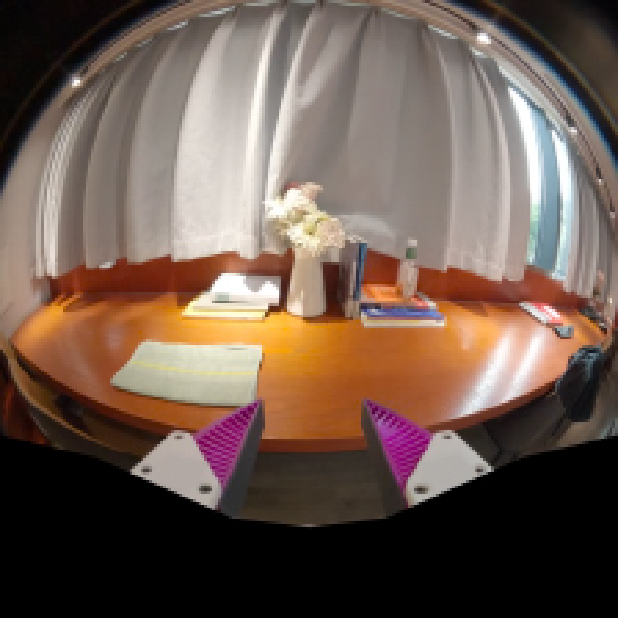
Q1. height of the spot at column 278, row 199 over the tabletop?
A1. 35.0 cm.

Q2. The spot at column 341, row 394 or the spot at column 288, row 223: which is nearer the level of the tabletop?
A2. The spot at column 341, row 394.

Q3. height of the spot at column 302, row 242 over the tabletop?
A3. 24.1 cm.

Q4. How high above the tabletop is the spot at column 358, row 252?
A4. 21.0 cm.

